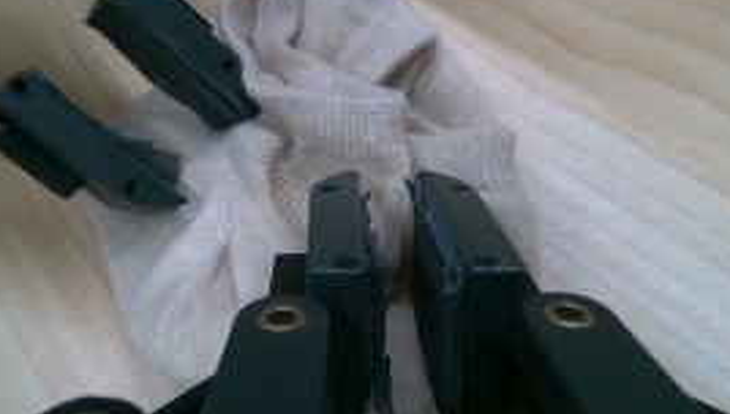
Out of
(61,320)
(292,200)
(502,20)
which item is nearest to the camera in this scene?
(292,200)

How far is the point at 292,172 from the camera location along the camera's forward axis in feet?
0.364

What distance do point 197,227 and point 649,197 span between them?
94mm

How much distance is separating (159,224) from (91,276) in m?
0.030

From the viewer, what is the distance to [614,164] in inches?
5.27

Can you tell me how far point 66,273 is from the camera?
0.140m

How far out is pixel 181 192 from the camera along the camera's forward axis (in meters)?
0.111

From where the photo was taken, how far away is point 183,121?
14.2cm

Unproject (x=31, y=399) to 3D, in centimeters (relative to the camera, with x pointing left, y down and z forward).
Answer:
(7.3, 4.2, 12.7)

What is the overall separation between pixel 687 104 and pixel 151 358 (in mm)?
128

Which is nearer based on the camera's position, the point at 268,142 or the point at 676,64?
the point at 268,142

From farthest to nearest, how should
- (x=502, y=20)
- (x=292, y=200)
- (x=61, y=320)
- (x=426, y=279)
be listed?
(x=502, y=20), (x=61, y=320), (x=292, y=200), (x=426, y=279)

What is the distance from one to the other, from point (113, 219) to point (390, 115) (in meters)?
0.077

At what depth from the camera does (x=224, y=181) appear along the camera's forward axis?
0.111 metres

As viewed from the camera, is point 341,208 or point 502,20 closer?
point 341,208

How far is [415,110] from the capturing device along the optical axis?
0.388 ft

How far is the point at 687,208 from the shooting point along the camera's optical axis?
5.01 inches

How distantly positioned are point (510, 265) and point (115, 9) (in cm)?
9.4

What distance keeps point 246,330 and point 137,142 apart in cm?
7.3

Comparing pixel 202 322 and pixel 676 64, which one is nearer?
pixel 202 322

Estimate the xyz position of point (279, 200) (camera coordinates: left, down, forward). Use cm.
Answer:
(1.6, -0.1, 10.7)

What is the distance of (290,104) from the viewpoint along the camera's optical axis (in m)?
0.104

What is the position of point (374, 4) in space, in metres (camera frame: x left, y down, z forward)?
(-0.002, -0.040, 0.114)
